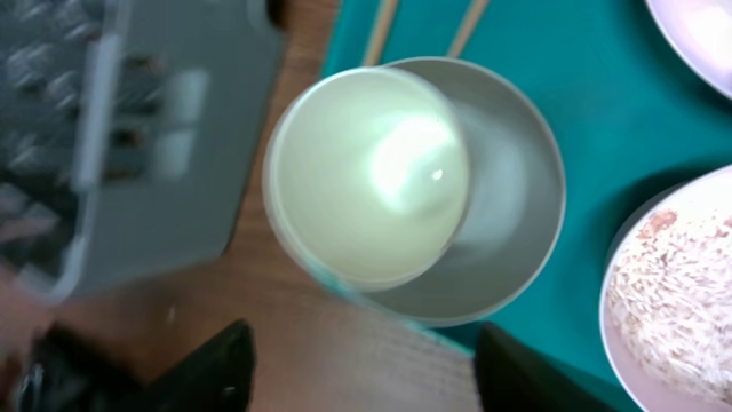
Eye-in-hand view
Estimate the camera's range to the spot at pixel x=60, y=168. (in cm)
30.3 centimetres.
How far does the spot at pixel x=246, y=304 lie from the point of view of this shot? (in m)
0.274 metres.
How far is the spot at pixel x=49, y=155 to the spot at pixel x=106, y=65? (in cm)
21.7 centimetres.
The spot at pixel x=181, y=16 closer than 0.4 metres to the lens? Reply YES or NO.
YES.
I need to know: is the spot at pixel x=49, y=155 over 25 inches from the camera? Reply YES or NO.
NO.
